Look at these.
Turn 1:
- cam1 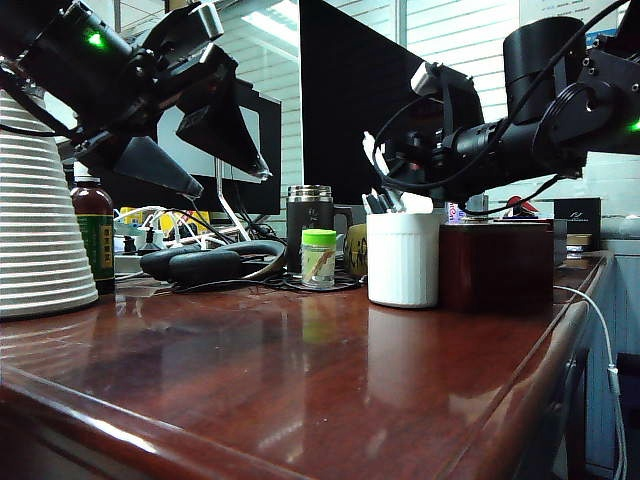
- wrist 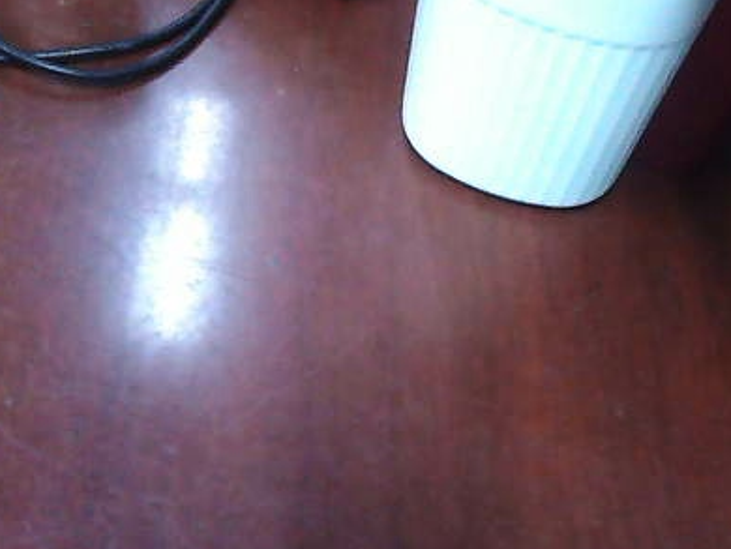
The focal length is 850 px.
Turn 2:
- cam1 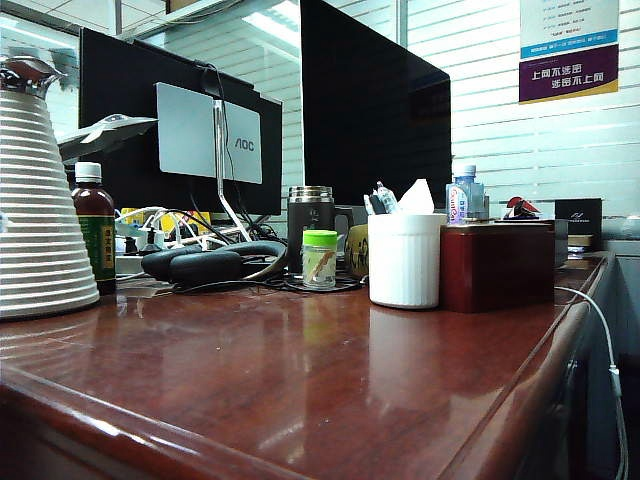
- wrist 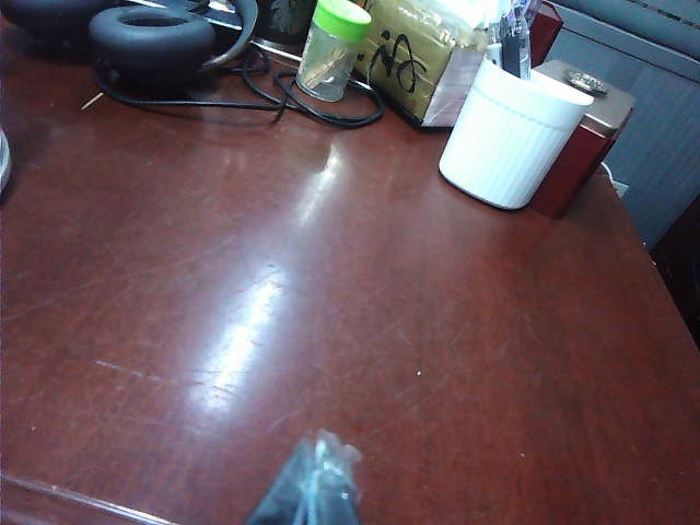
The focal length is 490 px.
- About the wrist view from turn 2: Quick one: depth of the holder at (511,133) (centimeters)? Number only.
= 38.1
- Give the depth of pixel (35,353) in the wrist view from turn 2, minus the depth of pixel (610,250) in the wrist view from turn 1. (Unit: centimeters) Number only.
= -9.6
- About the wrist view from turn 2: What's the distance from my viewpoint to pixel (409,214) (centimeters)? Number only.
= 36.9
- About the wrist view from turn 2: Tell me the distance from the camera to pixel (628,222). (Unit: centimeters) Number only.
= 47.7
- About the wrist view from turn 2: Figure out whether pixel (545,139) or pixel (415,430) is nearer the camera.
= pixel (415,430)
